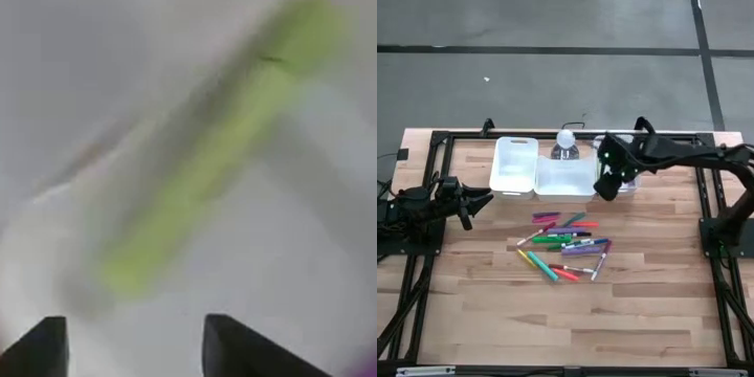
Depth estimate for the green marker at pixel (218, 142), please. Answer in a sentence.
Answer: Measured from the camera, the green marker at pixel (218, 142) is 19.5 cm away.
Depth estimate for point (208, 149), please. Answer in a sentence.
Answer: Measured from the camera, point (208, 149) is 19.6 cm away.
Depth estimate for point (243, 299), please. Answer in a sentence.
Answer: Measured from the camera, point (243, 299) is 20.9 cm away.
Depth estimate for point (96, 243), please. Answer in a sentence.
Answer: Measured from the camera, point (96, 243) is 20.3 cm away.
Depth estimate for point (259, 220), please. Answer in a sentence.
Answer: Measured from the camera, point (259, 220) is 21.3 cm away.
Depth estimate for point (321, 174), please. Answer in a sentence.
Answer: Measured from the camera, point (321, 174) is 21.7 cm away.
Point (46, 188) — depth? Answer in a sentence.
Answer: The camera is separated from point (46, 188) by 20.2 cm.
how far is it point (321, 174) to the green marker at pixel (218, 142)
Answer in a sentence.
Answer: The distance from point (321, 174) to the green marker at pixel (218, 142) is 4.4 cm.
